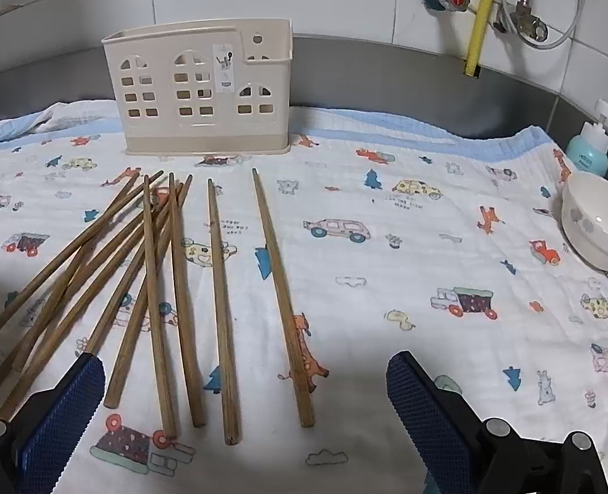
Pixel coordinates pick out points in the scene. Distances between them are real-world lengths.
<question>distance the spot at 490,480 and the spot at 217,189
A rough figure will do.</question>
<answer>About 0.31 m, straight-line.</answer>
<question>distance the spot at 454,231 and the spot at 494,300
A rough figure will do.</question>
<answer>About 0.08 m, straight-line.</answer>
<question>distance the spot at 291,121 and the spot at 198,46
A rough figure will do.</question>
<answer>About 0.17 m, straight-line.</answer>
